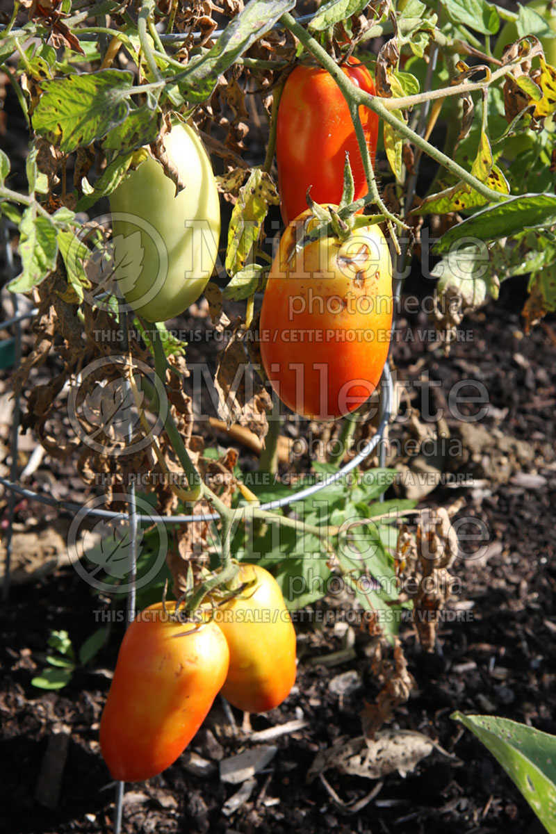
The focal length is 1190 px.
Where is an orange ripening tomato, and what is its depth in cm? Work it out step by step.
Pixel: (327, 320)
Edges: (313, 417), (338, 238)
Size in pixels = sqrt((338 - 313)^2 + (417 - 238)^2) = 181 px
Real size ≈ 7.6 cm
Depth = focal length * real size / size in pixels = 1190 * 7.6 / 181 = 50.0 cm
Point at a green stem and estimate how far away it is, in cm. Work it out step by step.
Pixel: (381, 112)
Edges: (280, 18), (497, 201)
Size in pixels = sqrt((497 - 280)^2 + (201 - 18)^2) = 284 px
Real size ≈ 11.4 cm
Depth = focal length * real size / size in pixels = 1190 * 11.4 / 284 = 47.8 cm
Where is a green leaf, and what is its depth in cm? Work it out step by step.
Pixel: (249, 217)
Edges: (230, 272), (264, 172)
Size in pixels = sqrt((264 - 230)^2 + (272 - 172)^2) = 106 px
Real size ≈ 4.6 cm
Depth = focal length * real size / size in pixels = 1190 * 4.6 / 106 = 51.6 cm
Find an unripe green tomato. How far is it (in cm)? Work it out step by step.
Pixel: (167, 229)
Edges: (153, 320), (182, 126)
Size in pixels = sqrt((182 - 153)^2 + (320 - 126)^2) = 196 px
Real size ≈ 8.3 cm
Depth = focal length * real size / size in pixels = 1190 * 8.3 / 196 = 50.4 cm
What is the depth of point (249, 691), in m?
0.654
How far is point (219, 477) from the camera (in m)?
0.664
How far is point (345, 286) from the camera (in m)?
0.495
